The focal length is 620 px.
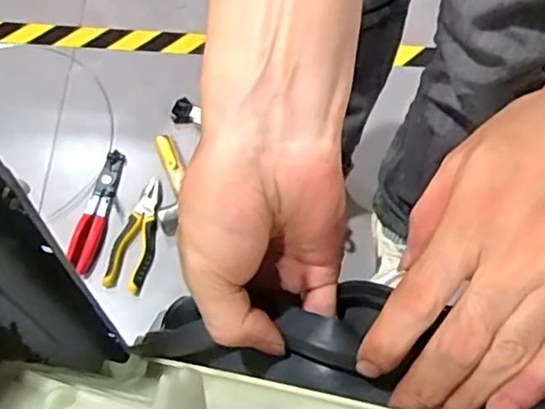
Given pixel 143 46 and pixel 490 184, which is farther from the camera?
pixel 143 46

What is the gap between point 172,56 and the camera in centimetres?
113.9

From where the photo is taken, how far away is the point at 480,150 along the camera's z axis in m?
0.260

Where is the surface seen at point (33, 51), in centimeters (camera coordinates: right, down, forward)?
(-42.9, -27.3, 109.6)

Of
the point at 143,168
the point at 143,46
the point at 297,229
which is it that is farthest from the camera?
the point at 143,46

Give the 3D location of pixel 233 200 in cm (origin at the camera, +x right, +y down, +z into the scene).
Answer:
(-1.6, -0.2, 24.8)

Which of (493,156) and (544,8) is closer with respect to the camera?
(493,156)

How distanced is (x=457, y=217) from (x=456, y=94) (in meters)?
0.467

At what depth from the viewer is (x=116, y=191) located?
39.86 inches

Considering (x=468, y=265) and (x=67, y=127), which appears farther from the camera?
(x=67, y=127)

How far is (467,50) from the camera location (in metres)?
0.641

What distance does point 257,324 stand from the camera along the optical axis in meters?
0.270

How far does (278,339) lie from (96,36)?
102.3 centimetres

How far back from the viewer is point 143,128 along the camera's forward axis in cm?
106.7

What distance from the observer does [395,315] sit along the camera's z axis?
0.241 metres

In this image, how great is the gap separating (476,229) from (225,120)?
0.109 m

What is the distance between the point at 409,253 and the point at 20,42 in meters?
1.019

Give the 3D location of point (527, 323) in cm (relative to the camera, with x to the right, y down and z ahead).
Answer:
(9.5, 4.5, 23.5)

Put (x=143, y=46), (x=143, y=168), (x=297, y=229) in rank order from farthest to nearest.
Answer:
(x=143, y=46), (x=143, y=168), (x=297, y=229)

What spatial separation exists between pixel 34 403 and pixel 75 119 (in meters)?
0.905

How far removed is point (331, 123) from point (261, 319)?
0.295 feet

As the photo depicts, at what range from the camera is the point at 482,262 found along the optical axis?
240mm

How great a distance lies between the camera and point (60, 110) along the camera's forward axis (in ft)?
3.502
